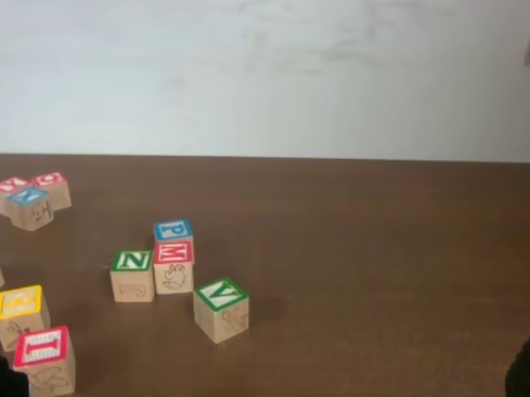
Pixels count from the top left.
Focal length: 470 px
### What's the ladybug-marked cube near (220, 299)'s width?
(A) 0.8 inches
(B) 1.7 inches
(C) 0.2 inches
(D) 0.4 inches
B

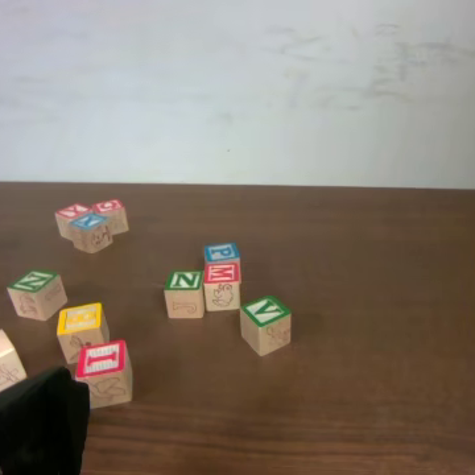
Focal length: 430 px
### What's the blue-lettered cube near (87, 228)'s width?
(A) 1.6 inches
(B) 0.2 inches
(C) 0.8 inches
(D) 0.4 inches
A

